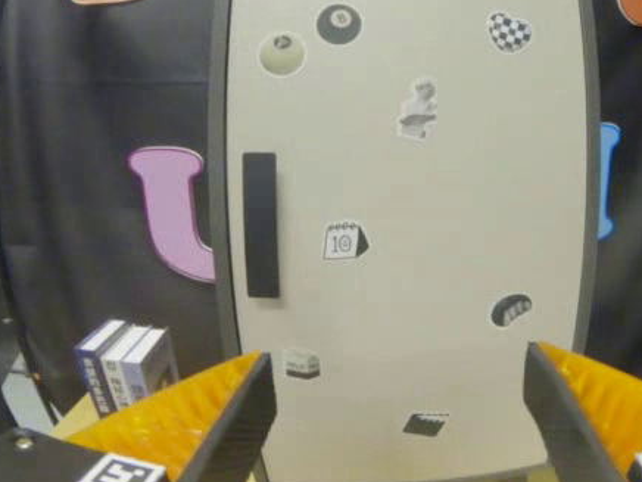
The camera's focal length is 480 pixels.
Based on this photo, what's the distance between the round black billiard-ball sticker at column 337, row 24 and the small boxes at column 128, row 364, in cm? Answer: 65.0cm
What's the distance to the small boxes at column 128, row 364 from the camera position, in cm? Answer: 72.2cm
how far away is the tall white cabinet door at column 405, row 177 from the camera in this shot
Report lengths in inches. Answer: 17.6in
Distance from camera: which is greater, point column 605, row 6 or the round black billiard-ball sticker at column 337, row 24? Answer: point column 605, row 6
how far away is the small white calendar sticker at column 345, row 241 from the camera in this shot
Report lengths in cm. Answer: 46.6cm
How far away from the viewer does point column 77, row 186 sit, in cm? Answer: 92.7cm
